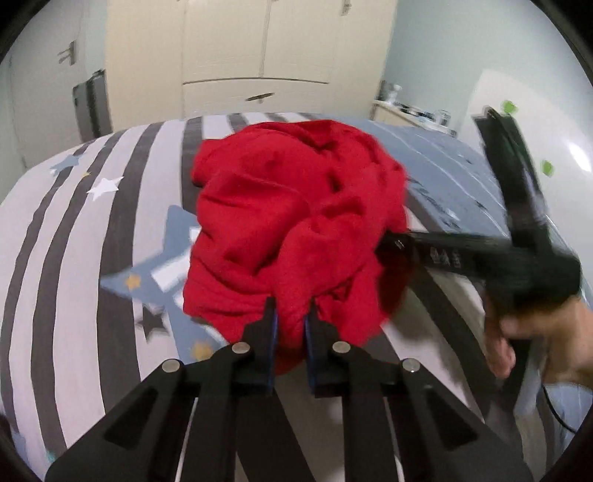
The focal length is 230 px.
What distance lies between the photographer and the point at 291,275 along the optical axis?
109 millimetres

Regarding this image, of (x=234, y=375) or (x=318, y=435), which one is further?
(x=318, y=435)

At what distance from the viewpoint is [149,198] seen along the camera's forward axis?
0.856 ft

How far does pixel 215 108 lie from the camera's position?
1004 mm

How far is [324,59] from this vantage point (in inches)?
39.39

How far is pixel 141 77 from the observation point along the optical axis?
691mm

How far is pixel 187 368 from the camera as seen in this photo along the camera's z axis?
0.066 m

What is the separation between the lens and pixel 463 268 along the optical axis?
4.03 inches

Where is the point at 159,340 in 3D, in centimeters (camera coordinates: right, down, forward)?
(-10.5, 7.7, 14.8)

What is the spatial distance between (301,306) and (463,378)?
0.627 ft

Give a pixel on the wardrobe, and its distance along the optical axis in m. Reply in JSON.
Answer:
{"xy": [256, 56], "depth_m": 0.872}

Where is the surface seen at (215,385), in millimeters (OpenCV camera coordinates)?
(-23, 43, 57)

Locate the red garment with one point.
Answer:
(297, 223)

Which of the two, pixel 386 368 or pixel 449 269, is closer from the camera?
pixel 386 368

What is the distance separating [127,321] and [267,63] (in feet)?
4.181

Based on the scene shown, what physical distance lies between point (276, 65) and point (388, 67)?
0.932 m

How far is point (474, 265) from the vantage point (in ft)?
0.316

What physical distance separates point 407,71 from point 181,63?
1.417 m

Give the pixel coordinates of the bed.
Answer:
(74, 260)

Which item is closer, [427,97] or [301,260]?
[301,260]
